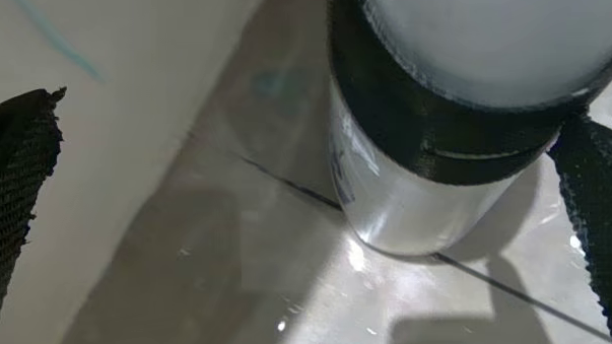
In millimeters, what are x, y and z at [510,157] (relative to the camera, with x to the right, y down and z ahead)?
(40, -3, 134)

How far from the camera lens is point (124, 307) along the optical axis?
0.876ft

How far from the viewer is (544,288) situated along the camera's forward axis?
0.861 feet

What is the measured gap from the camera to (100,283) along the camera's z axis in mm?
270

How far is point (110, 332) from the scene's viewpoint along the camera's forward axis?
0.866 ft

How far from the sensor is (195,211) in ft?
0.912

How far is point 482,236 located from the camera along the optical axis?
270 mm

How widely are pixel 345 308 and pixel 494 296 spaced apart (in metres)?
0.058

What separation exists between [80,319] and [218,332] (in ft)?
0.193

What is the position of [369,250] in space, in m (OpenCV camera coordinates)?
(0.025, 0.032, 0.270)

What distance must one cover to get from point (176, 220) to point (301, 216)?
5.4cm

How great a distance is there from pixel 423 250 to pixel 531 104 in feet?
0.466

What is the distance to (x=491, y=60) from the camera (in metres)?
0.104

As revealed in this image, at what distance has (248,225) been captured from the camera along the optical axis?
0.903 feet
